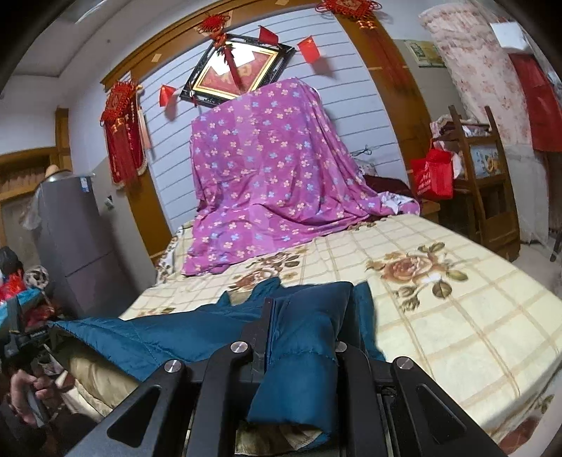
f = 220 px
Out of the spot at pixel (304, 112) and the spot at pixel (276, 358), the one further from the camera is the spot at pixel (304, 112).
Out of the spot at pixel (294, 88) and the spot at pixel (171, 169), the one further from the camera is the spot at pixel (171, 169).
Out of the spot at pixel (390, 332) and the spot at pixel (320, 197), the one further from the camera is the spot at pixel (320, 197).
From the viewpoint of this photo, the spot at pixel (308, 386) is 6.1cm away.
